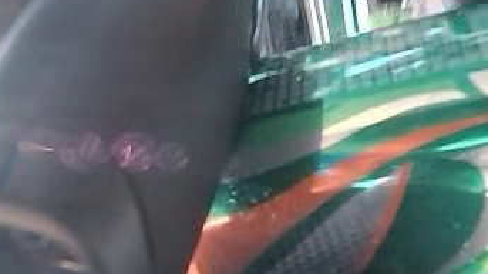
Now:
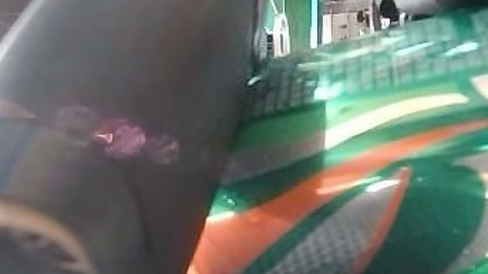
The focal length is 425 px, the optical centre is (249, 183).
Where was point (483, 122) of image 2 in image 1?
moved
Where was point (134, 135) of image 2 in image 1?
moved
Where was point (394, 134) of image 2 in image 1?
moved
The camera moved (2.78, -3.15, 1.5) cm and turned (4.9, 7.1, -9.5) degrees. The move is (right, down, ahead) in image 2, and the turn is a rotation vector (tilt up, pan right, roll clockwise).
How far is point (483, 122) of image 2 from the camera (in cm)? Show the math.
In image 1: it moved, so can't triangulate
Depth ~ 6.1 cm
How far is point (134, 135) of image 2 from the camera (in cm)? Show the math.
In image 1: it moved, so can't triangulate
Depth ~ 4.7 cm
